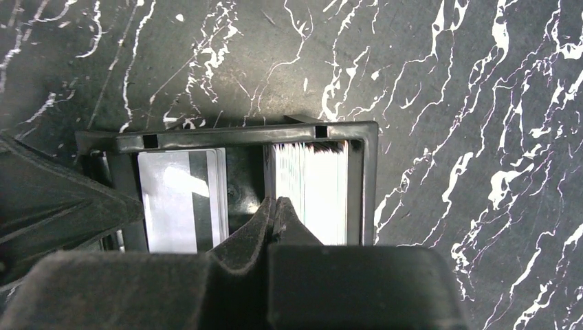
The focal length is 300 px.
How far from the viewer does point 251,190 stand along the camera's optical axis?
24.3cm

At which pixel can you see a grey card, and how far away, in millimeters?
(180, 200), 228 millimeters

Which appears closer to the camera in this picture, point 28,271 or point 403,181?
point 28,271

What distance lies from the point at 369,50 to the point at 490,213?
0.21m

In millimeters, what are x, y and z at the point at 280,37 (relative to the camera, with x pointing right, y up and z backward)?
(-9, 100, -226)

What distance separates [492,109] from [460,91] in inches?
1.55

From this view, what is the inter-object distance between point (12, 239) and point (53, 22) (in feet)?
0.48

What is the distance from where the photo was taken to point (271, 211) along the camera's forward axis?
0.12 m

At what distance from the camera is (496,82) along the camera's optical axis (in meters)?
0.27

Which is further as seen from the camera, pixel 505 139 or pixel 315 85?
pixel 505 139

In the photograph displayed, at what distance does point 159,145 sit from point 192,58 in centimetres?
8.9

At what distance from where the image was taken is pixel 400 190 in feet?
0.90

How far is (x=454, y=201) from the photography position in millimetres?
288

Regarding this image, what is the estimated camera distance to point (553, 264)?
331 mm

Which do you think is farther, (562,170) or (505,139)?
(562,170)

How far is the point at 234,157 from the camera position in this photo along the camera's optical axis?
0.767ft

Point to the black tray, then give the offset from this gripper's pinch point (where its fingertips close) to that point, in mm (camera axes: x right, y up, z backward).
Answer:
(247,133), offset (-17, 37, -18)

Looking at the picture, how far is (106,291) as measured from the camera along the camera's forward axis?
0.100ft

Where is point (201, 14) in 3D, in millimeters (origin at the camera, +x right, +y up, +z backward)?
(-65, 110, -213)
